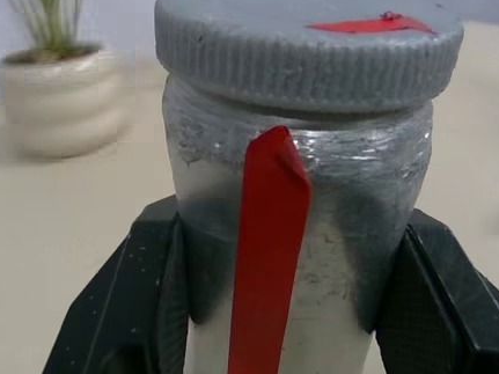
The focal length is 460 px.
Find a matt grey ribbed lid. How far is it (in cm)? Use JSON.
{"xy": [235, 35], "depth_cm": 5.7}
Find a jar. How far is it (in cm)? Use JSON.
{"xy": [244, 57], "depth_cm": 5.7}
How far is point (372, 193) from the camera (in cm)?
6.4
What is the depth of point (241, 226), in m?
0.06
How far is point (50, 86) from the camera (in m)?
0.34
